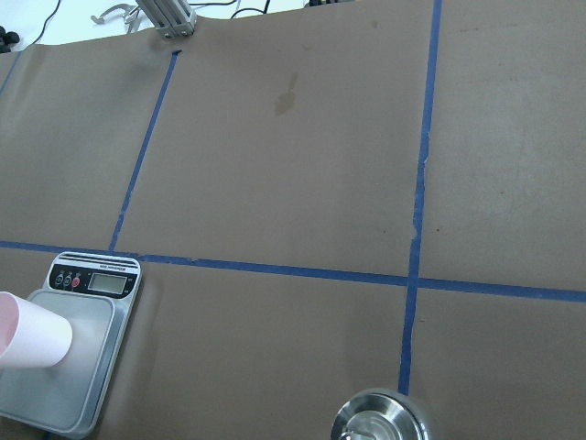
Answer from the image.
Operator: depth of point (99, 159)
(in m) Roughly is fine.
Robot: Its depth is about 0.65 meters.
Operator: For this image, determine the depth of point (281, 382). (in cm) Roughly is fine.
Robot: Depth: 43 centimeters.
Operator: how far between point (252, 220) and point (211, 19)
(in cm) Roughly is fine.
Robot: ~37 centimeters
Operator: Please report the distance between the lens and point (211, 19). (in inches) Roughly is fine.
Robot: It's 27 inches away.
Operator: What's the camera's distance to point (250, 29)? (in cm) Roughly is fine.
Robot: Roughly 65 centimeters from the viewpoint.
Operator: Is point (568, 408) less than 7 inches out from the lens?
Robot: Nope
